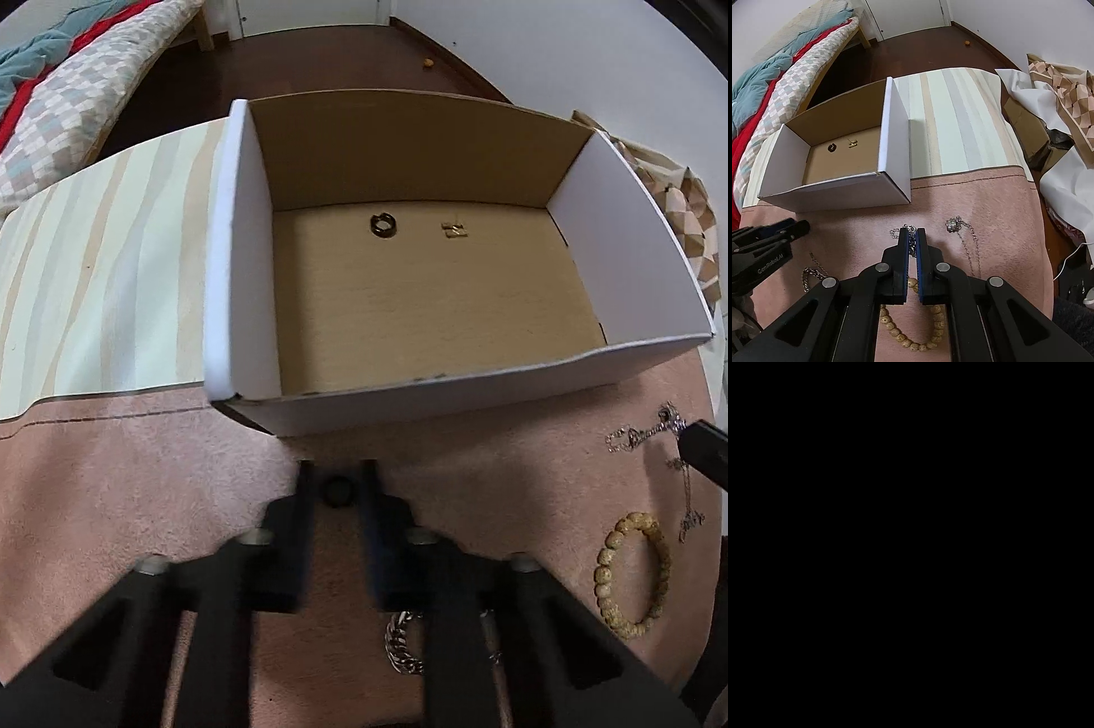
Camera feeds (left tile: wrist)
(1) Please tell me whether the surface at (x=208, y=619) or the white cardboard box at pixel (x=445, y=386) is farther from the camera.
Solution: white cardboard box at pixel (x=445, y=386)
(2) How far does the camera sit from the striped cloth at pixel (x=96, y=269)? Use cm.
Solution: 15.0
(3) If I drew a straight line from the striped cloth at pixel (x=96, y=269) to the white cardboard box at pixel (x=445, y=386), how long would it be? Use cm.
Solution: 19.8
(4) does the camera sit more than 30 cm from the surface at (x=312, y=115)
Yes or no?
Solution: No.
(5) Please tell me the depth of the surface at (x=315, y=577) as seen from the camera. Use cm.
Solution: 11.5
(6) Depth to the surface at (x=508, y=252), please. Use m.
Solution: 0.170
